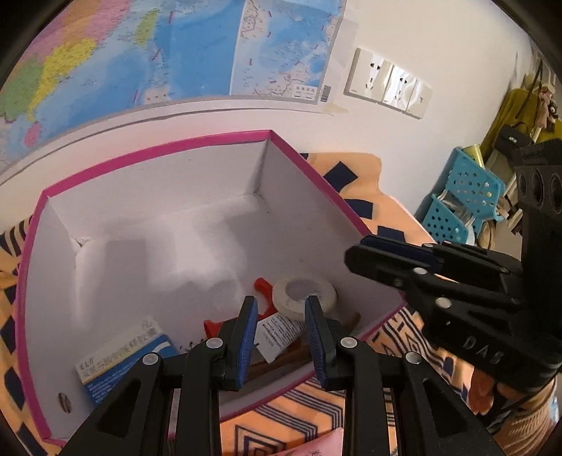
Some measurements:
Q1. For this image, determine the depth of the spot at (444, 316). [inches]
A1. About 2.6 inches.

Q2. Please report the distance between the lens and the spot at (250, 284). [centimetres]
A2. About 23.3 centimetres.

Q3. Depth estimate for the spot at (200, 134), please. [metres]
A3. About 0.238 metres.

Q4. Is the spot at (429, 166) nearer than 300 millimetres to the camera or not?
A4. No.

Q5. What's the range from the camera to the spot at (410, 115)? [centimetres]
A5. About 34.2 centimetres.

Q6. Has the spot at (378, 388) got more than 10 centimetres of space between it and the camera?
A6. No.

